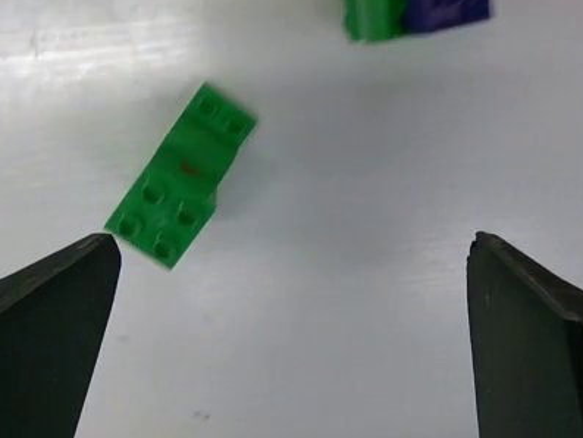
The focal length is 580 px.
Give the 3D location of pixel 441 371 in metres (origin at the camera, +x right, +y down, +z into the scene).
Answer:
(0.087, 0.088, 0.338)

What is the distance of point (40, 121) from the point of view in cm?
27.2

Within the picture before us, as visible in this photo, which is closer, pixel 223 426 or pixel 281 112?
pixel 281 112

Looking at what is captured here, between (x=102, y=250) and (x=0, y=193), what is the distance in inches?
6.87

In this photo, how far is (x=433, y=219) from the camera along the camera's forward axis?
0.309 meters

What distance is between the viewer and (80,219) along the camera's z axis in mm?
288

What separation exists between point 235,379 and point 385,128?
0.524 feet

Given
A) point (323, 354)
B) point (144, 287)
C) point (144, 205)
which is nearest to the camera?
point (144, 205)

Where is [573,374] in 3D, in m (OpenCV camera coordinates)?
(0.039, 0.021, 0.080)

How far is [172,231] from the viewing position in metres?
0.225

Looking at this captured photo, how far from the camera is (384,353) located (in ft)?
1.083

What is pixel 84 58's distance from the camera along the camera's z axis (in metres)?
0.265

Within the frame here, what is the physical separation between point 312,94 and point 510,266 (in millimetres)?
183

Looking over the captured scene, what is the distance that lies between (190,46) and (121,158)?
0.210ft

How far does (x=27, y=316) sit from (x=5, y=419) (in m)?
0.017

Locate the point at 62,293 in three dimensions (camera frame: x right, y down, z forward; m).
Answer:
(-0.045, 0.015, 0.115)

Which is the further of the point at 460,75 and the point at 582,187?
the point at 582,187

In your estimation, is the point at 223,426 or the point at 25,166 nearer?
the point at 25,166

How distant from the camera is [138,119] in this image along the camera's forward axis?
276 millimetres

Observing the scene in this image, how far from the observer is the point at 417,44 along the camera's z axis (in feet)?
0.918

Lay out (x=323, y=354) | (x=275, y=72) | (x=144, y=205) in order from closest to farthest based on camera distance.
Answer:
1. (x=144, y=205)
2. (x=275, y=72)
3. (x=323, y=354)

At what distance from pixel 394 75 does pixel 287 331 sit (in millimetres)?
147

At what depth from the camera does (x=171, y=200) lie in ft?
0.725
